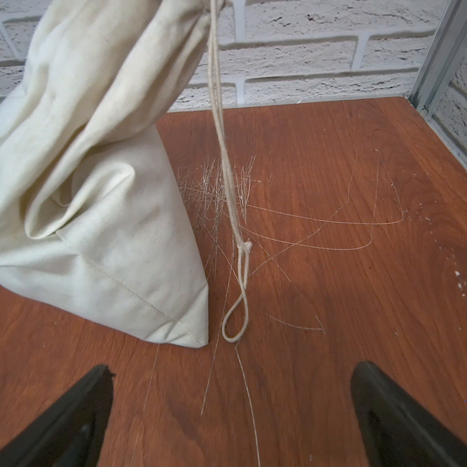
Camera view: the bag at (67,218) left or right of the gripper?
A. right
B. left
B
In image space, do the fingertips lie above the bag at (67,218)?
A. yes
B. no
B
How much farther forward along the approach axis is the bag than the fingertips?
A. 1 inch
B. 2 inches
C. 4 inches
B
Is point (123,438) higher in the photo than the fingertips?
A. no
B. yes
A
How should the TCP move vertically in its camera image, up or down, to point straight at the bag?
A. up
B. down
A
